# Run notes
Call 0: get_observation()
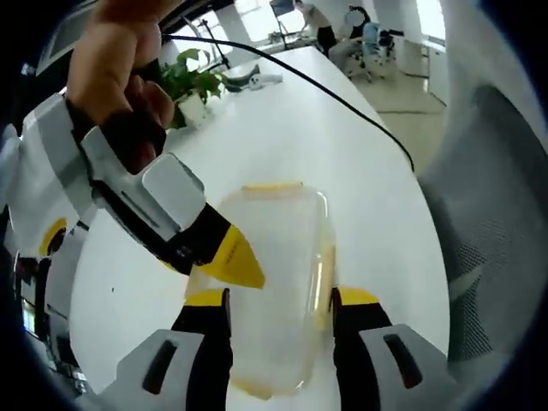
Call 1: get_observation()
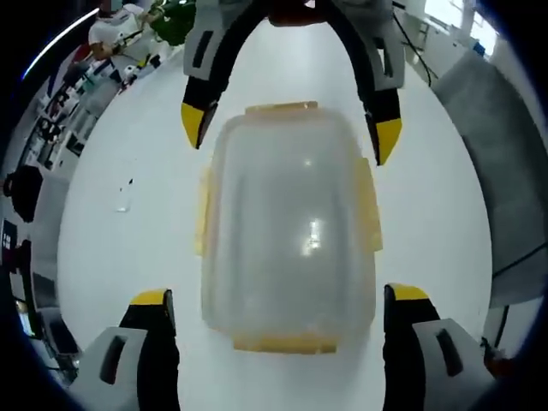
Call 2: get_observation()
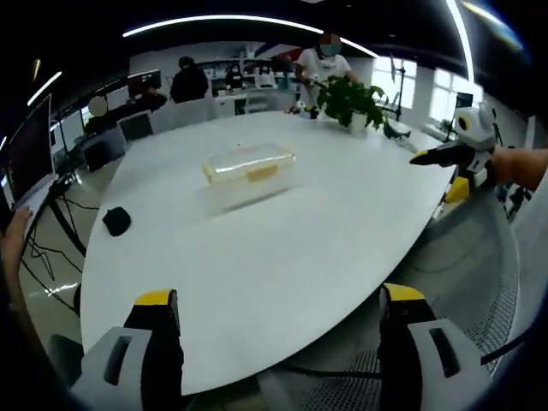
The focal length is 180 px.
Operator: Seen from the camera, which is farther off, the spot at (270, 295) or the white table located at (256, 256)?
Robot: The white table located at (256, 256)
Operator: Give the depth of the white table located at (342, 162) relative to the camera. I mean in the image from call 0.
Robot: 26.0 cm
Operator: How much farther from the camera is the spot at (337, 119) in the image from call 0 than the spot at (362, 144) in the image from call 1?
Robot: 12.9 cm
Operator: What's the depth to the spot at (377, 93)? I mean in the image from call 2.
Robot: 69.4 cm
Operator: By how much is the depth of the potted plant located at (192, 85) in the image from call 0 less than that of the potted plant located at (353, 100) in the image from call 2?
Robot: 25.3 cm
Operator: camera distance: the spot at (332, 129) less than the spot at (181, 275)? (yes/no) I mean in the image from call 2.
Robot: No
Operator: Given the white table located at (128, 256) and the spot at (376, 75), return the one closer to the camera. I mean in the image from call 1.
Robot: The spot at (376, 75)
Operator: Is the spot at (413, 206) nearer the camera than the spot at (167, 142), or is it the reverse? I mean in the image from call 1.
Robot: The spot at (413, 206)
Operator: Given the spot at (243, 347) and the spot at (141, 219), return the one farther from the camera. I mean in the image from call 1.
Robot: The spot at (141, 219)
